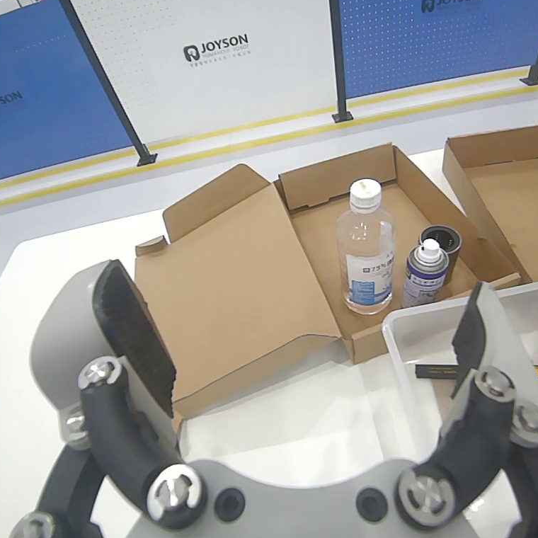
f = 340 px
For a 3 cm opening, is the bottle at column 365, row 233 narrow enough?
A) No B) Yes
A

